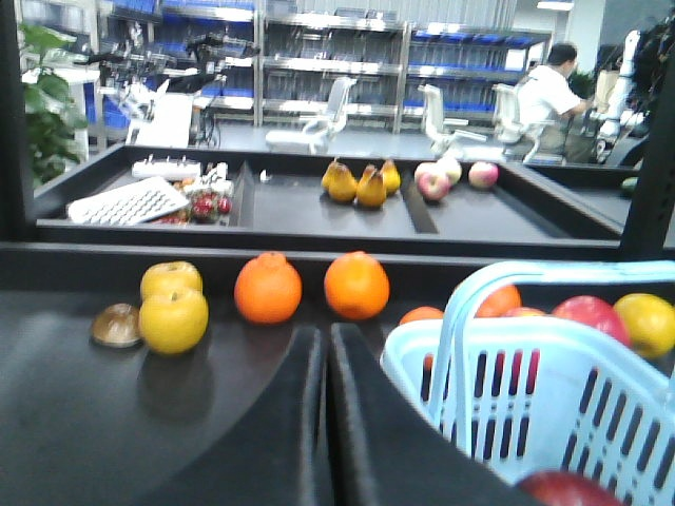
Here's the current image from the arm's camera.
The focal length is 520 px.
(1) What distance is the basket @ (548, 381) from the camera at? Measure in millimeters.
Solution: 456 mm
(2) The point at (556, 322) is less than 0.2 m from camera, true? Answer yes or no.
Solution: no
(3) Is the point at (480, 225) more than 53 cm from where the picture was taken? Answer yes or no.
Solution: yes
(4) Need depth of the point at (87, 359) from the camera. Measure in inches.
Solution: 24.0 in
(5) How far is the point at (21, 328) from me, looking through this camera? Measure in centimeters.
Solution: 66.4 cm
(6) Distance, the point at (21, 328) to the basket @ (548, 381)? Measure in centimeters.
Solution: 61.2 cm
